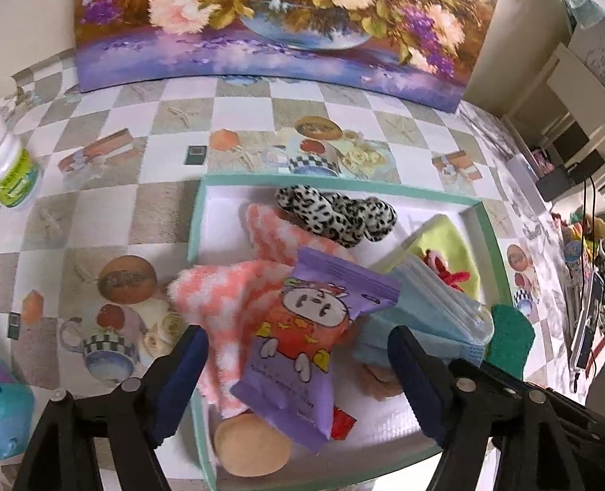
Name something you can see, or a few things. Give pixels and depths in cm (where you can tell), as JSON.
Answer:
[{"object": "green label", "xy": [16, 181]}, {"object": "green-rimmed tray", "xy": [488, 234], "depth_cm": 25.5}, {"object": "pink-and-white fuzzy sock", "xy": [225, 293], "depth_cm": 14.4}, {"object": "checked tablecloth", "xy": [117, 199], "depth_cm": 20.4}, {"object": "purple wipes packet", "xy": [313, 343], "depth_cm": 11.7}, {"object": "round tan puff", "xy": [251, 445], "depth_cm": 13.8}]

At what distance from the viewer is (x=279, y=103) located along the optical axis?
11.50 inches

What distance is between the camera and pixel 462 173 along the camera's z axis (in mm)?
323

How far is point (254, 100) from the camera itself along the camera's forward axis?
0.286 m

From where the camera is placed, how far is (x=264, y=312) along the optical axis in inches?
5.85

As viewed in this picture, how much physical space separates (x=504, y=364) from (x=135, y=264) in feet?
0.996

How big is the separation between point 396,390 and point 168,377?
15.2 cm

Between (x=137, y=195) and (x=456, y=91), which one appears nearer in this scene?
(x=137, y=195)

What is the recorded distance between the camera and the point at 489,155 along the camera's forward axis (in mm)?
368

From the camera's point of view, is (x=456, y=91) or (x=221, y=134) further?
(x=456, y=91)

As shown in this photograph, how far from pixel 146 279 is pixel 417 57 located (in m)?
0.435

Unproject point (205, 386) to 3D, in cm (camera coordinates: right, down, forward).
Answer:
(-5.9, 8.6, 14.5)

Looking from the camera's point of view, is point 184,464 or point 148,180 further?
point 148,180

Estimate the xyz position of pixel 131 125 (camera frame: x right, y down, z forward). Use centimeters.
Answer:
(-18.6, -13.4, 23.9)

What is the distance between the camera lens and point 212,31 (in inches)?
9.71

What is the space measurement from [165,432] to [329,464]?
156 millimetres

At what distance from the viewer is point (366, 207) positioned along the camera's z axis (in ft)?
0.609

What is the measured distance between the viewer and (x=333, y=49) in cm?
29.3
